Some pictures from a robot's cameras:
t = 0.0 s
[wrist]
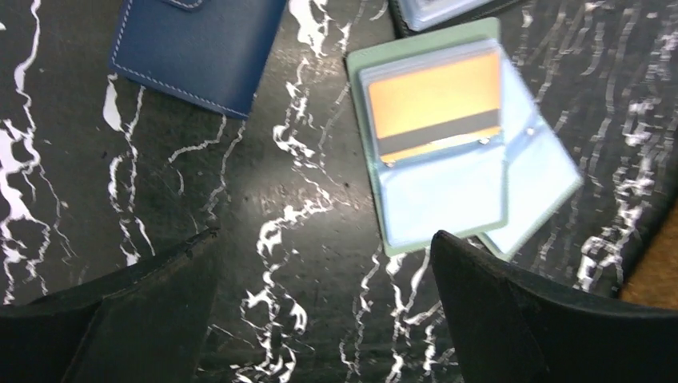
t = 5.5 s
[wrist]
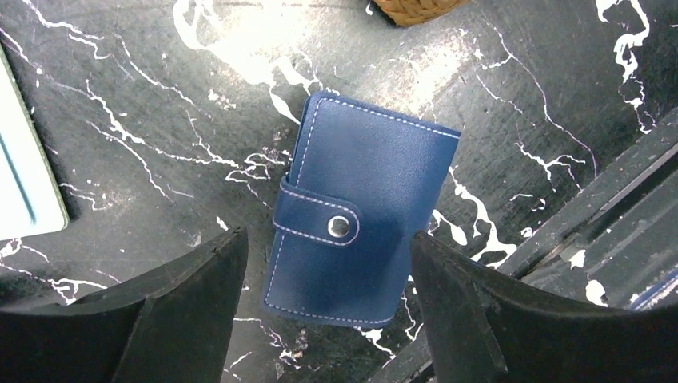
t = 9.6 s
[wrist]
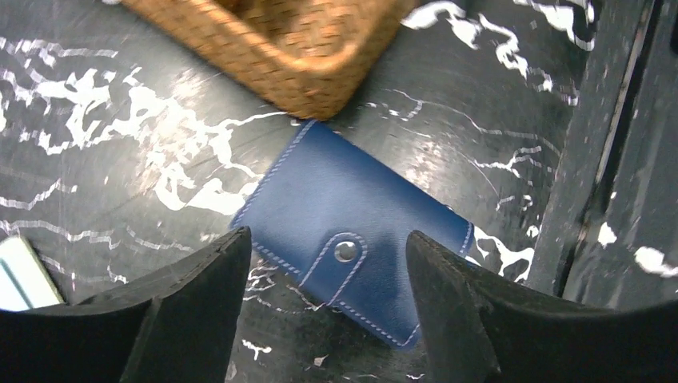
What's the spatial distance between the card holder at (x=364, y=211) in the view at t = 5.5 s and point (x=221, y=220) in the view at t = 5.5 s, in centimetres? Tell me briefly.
Roughly 7.5 cm.
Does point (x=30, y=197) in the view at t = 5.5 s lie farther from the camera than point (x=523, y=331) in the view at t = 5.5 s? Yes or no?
Yes
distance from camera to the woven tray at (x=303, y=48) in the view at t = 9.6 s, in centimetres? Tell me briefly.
Estimated at 20.1 cm.
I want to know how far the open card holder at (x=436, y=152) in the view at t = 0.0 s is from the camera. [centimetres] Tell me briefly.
Looks like 24.4 cm.
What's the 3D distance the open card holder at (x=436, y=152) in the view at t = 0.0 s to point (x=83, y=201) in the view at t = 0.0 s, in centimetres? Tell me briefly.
About 23.1 cm.
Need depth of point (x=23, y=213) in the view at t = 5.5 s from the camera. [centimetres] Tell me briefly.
Depth: 15.5 cm.
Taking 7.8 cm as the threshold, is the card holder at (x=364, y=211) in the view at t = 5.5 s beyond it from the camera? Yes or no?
Yes
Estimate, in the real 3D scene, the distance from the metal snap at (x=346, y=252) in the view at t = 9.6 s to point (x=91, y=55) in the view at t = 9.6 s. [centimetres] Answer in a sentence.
I get 18.6 cm.
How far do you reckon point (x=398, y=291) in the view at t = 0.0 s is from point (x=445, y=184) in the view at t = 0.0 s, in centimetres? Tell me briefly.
Roughly 10.2 cm in a straight line.
